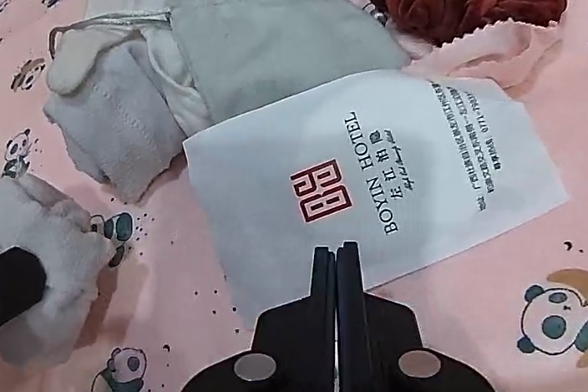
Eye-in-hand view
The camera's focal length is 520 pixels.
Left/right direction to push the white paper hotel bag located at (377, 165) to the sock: left.
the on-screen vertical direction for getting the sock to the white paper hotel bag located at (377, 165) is up
